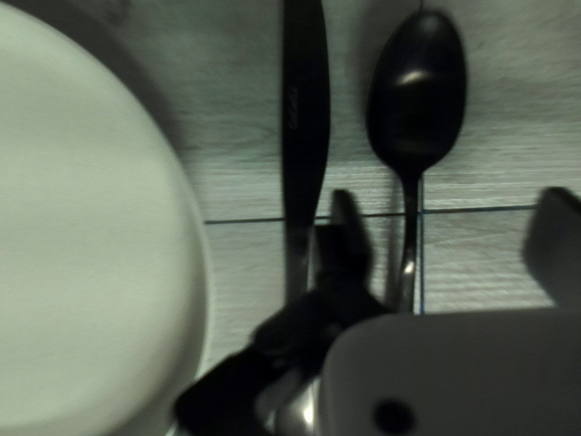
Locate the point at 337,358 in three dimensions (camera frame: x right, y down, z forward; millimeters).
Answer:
(9, 26, 81)

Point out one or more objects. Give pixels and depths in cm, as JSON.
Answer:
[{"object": "plate", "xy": [49, 242], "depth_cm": 20.9}, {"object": "spoon", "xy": [416, 88], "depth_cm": 17.6}, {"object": "knife", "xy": [305, 105], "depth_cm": 19.3}]

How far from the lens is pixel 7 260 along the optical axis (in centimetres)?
21.2

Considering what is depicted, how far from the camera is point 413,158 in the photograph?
187 millimetres

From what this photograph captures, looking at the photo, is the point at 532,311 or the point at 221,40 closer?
the point at 532,311

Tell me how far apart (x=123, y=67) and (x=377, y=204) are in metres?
0.132

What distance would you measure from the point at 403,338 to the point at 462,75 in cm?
13.2

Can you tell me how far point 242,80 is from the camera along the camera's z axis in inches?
7.67

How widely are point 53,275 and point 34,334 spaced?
3.5cm

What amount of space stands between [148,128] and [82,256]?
0.241 ft

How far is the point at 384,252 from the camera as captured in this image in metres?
0.206

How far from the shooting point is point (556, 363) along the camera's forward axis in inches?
3.01

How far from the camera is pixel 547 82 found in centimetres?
19.0

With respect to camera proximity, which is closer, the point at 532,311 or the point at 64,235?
the point at 532,311

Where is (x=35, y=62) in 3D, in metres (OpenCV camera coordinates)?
(-0.116, -0.071, 0.193)

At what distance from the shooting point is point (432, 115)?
180mm

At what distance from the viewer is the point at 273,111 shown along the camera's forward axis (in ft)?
0.646
